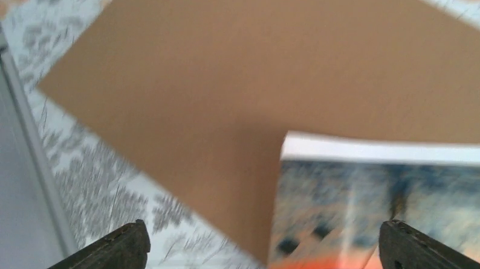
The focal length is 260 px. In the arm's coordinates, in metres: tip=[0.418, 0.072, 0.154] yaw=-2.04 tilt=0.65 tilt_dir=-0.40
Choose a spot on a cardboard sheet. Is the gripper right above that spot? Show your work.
Cardboard sheet: pixel (193, 75)
Spot straight below the gripper: (272, 213)
Offset right in the image ≈ -0.076 m
Offset up in the image ≈ 0.135 m
Image right, in the arm's axes = (cos(yaw), sin(yaw)) = (cos(-2.04), sin(-2.04)) = (-0.452, -0.892)
Image up, in the arm's axes = (-sin(yaw), cos(yaw)) = (0.892, -0.452)
Move = offset right × image right + offset up × image up = -0.076 × (-0.452, -0.892) + 0.135 × (0.892, -0.452) = (0.155, 0.007) m
Target = tip + move = (0.418, 0.072) + (0.155, 0.007) = (0.573, 0.079) m
Length of the move = √(0.155² + 0.007²) = 0.155 m
Lined up (within 0.02 m)? 0.155 ≥ 0.02, so no
